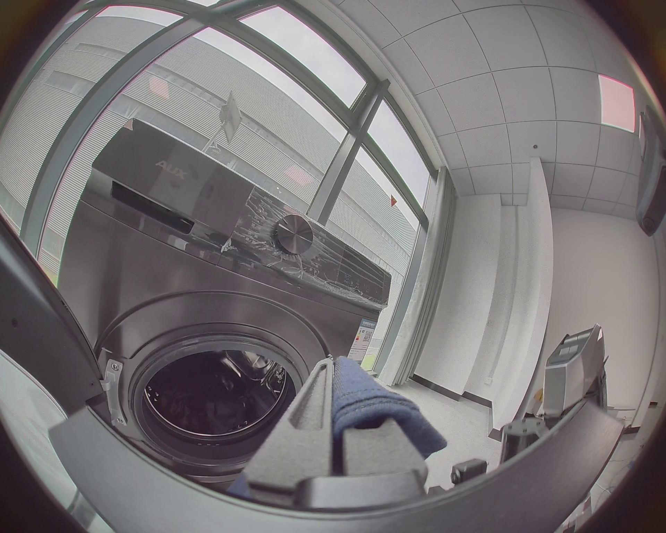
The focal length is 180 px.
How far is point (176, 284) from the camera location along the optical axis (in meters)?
0.179

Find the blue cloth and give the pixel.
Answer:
(377, 412)

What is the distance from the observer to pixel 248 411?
0.368 meters

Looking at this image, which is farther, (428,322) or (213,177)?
(428,322)

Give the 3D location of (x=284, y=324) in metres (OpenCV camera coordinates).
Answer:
(-0.080, 0.097, 0.283)

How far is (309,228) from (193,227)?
160 mm

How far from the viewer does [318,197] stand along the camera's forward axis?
1.142 meters

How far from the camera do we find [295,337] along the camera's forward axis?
0.299 metres

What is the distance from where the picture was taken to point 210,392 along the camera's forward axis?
1.139 feet

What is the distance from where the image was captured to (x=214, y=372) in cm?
41.9

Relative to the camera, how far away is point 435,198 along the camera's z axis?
2119 millimetres

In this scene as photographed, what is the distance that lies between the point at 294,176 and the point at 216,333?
1.106m

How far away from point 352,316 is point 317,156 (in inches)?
47.59

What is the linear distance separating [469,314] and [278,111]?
111.22 inches

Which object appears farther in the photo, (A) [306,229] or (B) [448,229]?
(B) [448,229]

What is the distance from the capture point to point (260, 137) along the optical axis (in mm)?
900

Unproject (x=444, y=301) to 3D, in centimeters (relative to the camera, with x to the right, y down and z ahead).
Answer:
(150.7, 49.0, 218.0)

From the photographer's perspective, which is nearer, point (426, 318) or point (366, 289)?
point (366, 289)
